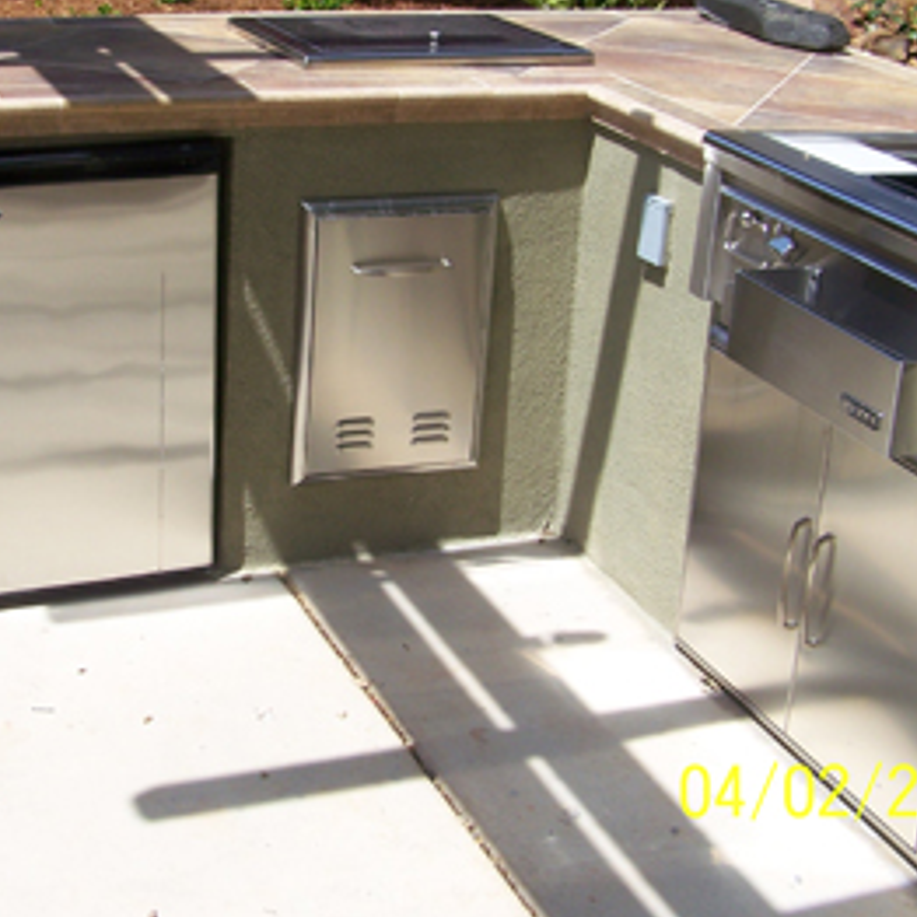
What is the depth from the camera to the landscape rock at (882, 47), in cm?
732.4
